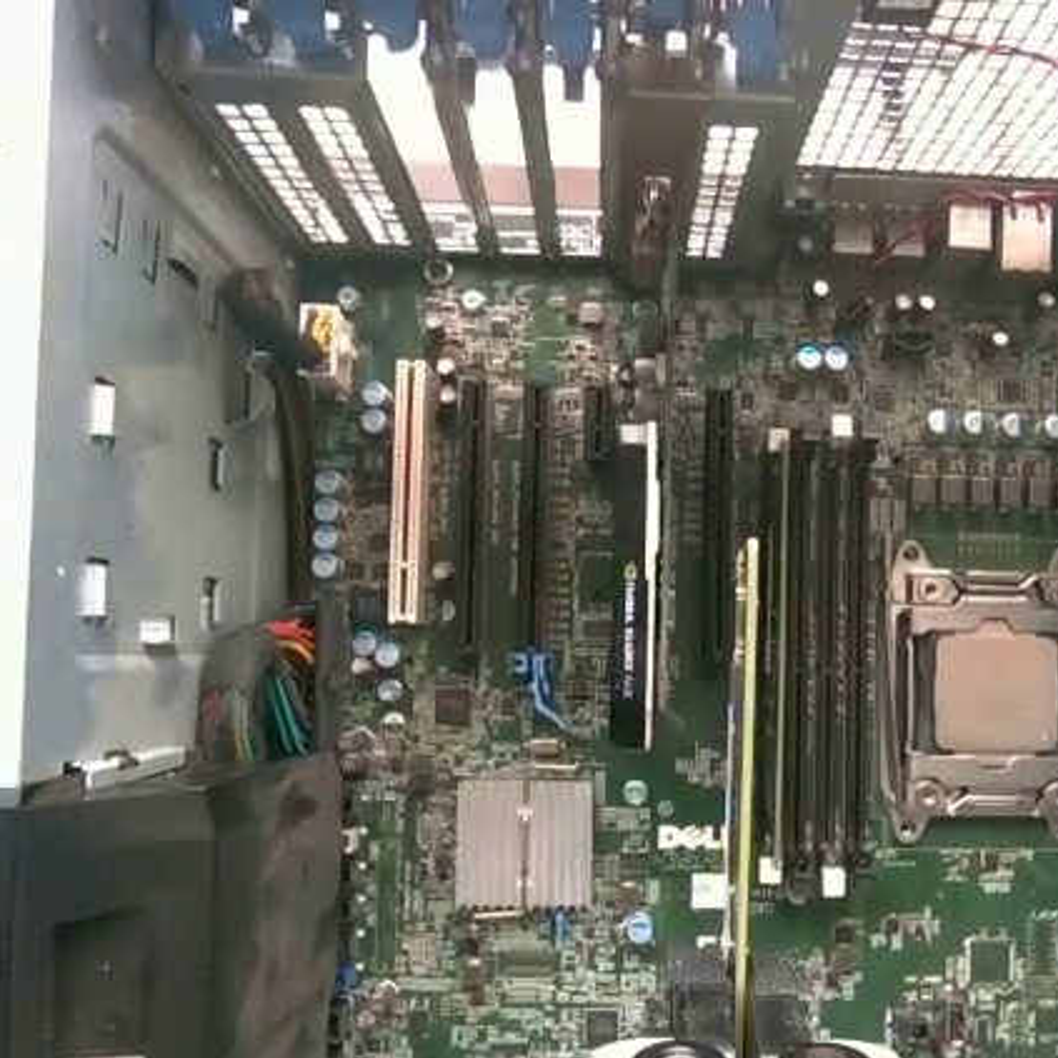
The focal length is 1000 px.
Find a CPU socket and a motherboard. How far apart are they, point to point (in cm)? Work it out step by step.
CPU socket: at (989, 664), depth ~ 33.7 cm
Motherboard: at (894, 506), depth ~ 34.4 cm
Offset across the image ~ 6.2 cm
Depth offset = 34.4 - 33.7 = 0.7 cm
Distance = sqrt(offset across the image**2 + depth offset**2) = sqrt(6.2**2 + 0.7**2) = 6.2 cm
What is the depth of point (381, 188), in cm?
28.6
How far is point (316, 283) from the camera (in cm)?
33.3
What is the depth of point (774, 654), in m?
0.334
